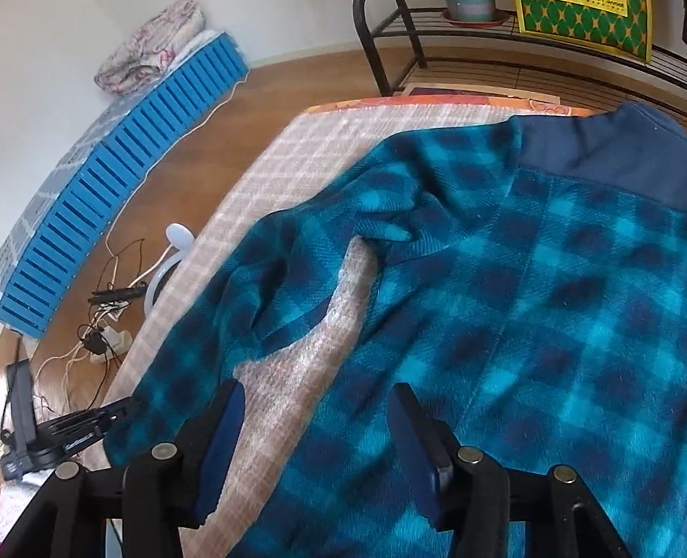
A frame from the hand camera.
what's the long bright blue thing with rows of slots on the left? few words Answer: a slatted blue plastic panel
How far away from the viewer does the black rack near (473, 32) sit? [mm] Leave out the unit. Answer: 629
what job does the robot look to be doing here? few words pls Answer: handling or folding a garment
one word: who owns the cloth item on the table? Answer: Unknown
